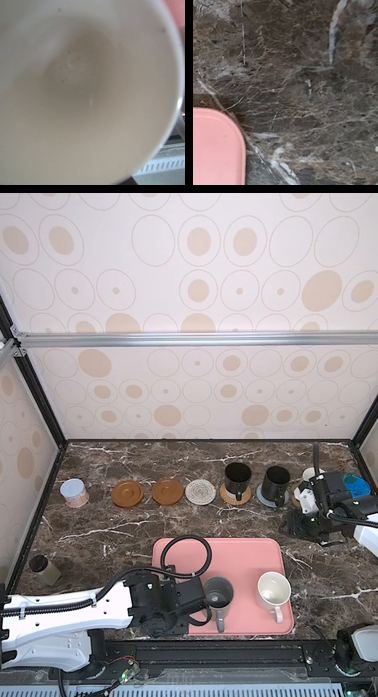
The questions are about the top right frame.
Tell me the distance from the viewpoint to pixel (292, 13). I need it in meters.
0.211 m.

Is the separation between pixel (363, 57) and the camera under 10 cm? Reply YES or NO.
NO.

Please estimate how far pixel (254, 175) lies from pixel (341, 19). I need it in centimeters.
13.3 cm.

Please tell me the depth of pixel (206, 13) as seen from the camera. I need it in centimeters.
20.9 cm.

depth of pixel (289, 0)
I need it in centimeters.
21.1 cm.

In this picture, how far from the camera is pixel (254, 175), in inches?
8.5 in.

